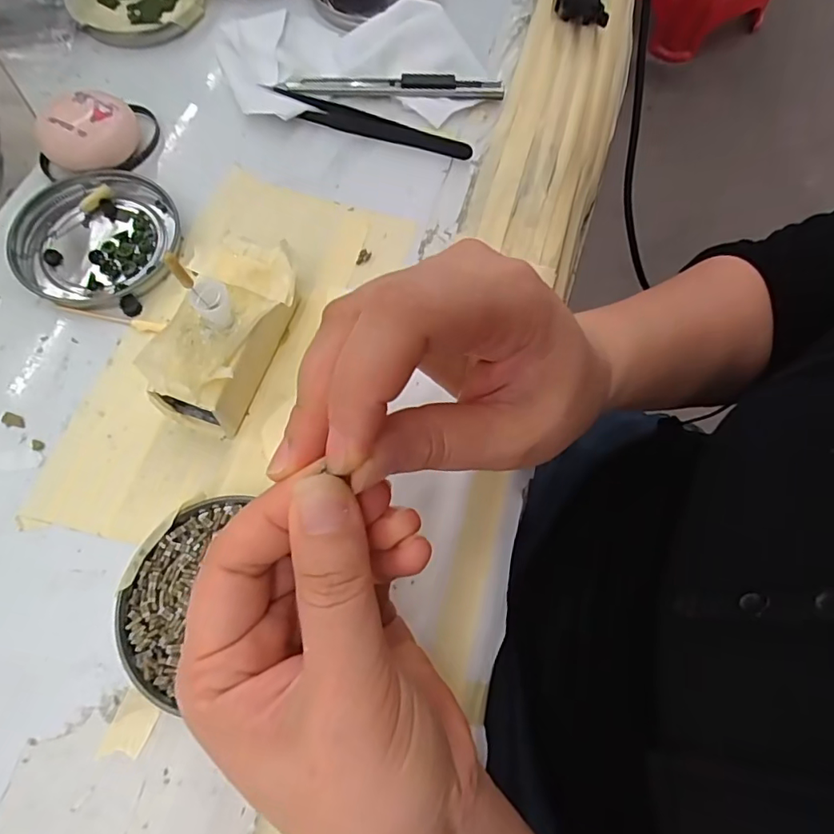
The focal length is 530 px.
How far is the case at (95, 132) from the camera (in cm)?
27.9
